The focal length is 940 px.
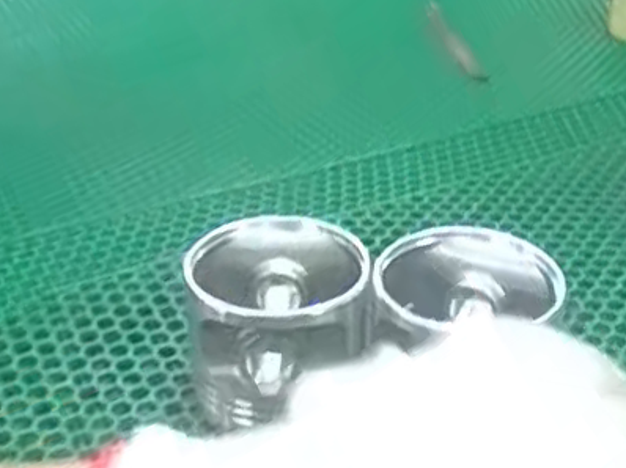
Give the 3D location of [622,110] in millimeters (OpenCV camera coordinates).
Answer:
(228, -91, 686)

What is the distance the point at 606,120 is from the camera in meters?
0.67

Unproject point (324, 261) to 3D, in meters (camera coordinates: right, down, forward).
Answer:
(0.005, 0.013, 0.434)

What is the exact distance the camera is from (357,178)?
632mm

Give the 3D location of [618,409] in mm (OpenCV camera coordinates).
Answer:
(70, 40, 213)

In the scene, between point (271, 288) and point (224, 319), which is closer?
point (224, 319)

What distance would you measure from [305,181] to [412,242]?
0.693ft

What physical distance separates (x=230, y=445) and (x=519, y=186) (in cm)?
39.4

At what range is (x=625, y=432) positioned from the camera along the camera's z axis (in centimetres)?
20.9

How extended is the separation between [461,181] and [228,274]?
0.728 ft

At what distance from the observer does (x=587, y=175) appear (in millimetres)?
600

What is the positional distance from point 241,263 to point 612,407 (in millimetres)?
241

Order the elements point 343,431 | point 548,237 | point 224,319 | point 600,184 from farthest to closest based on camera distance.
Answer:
point 600,184 → point 548,237 → point 224,319 → point 343,431

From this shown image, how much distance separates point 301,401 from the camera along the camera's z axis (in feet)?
0.77

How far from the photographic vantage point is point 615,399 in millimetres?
215

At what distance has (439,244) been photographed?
41.8 centimetres

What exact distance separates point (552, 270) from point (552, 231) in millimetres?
153

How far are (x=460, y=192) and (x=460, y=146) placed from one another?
0.07 metres

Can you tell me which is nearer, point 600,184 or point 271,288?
point 271,288

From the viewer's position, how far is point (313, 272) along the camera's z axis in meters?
0.44

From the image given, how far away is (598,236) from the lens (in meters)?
0.54

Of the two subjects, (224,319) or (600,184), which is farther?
(600,184)

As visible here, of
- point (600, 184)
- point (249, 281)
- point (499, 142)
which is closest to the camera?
point (249, 281)
